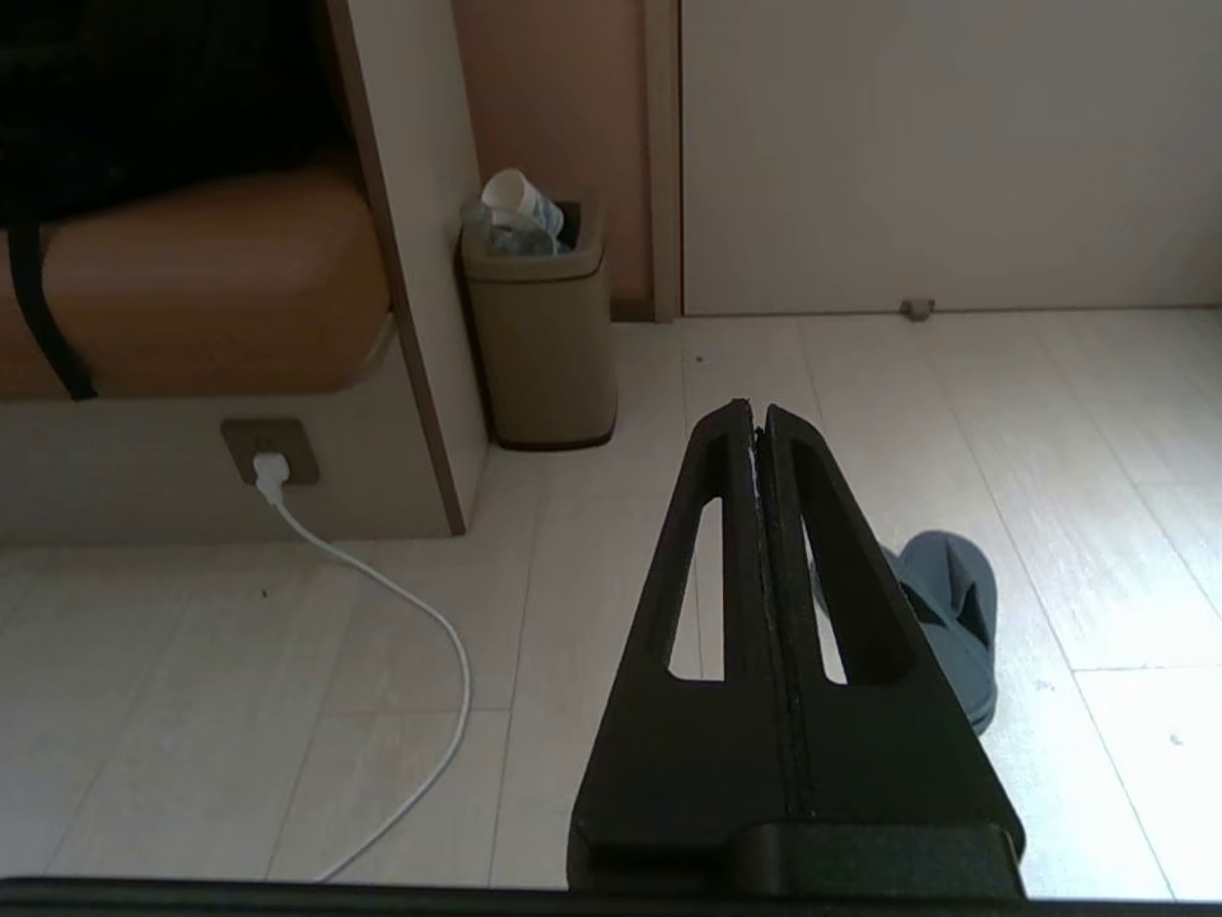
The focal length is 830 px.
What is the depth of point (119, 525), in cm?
99.4
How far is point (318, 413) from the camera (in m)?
0.892
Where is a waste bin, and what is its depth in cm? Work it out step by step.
Location: (541, 303)
Opposite edges: (478, 335), (610, 316)
Apparent size = √((610 − 478)² + (335 − 316)²) = 133 px
True size ≈ 16.6 cm
Distance = focal length × true size / apparent size = 830 × 16.6 / 133 = 103.6 cm
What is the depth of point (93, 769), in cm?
79.6
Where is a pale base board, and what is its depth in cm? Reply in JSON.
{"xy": [43, 473], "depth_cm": 93.3}
